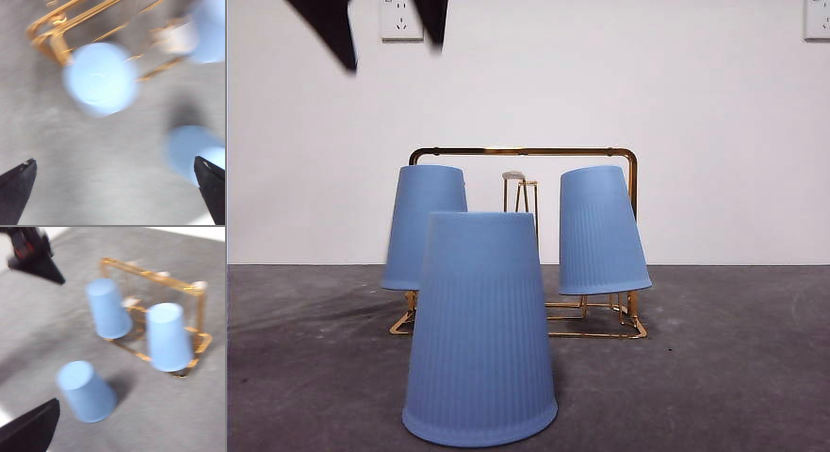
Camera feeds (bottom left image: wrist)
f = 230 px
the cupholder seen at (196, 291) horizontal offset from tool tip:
8.5 centimeters to the right
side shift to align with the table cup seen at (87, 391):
9.4 centimeters to the left
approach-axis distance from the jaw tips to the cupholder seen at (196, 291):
27.9 centimeters
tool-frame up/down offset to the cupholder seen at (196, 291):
2.4 centimeters up
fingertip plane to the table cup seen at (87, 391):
22.4 centimeters
